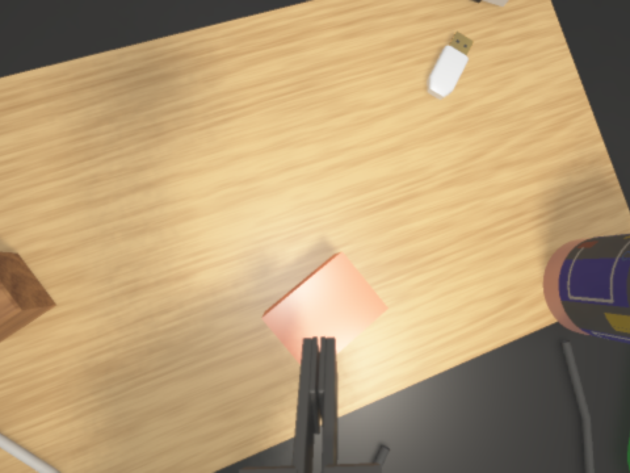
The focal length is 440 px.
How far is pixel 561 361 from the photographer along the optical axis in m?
0.246

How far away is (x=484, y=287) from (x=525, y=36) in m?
0.157

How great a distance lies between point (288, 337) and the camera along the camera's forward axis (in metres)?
0.202

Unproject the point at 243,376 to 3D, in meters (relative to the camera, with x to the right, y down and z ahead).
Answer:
(-0.037, 0.073, 0.232)

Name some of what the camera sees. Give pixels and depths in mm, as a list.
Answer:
- block (326, 306): 204 mm
- plug (449, 66): 245 mm

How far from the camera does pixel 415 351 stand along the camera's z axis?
24.0 centimetres

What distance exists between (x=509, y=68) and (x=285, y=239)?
0.171 metres

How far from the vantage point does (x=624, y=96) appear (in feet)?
0.860

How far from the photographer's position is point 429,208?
247 millimetres

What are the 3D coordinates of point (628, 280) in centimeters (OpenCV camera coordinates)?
(14.0, 2.0, 18.4)

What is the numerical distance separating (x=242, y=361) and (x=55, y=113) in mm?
158

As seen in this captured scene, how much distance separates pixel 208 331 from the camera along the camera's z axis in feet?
0.764

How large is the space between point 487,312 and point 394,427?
0.083 metres

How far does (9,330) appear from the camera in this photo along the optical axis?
8.50 inches

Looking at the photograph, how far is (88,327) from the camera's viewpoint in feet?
0.751
